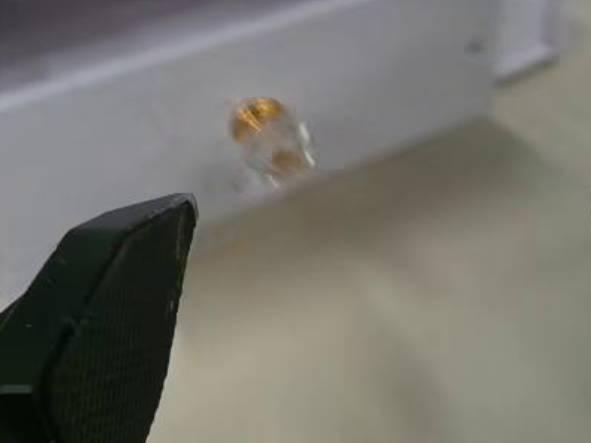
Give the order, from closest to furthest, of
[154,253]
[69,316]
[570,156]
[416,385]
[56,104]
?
[69,316] → [154,253] → [56,104] → [416,385] → [570,156]

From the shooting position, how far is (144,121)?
142 mm

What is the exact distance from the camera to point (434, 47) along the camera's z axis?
0.16m

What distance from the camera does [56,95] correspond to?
0.13 m

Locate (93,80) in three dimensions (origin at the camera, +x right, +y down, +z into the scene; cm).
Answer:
(-4.5, -3.2, 13.3)

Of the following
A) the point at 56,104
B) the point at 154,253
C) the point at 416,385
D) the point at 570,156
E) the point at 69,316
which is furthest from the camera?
the point at 570,156

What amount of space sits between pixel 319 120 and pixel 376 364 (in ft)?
0.27

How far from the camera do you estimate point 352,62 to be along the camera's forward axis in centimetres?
15.3

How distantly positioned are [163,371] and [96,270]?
24 mm

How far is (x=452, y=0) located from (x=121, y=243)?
12.0cm

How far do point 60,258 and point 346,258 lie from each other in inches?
6.45

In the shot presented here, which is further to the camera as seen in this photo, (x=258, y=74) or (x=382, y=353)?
(x=382, y=353)

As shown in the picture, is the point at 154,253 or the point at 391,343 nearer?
the point at 154,253

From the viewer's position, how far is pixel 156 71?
136 mm

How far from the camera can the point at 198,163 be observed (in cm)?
15.4

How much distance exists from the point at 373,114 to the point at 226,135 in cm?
4.2

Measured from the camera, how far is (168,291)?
0.09 metres

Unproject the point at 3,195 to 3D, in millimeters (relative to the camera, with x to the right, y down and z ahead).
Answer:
(-68, -6, 142)

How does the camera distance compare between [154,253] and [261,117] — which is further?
[261,117]

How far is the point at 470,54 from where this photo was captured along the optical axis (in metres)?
0.17

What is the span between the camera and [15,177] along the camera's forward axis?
140 mm

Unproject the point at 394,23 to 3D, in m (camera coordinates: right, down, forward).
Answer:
(0.026, -0.053, 0.151)
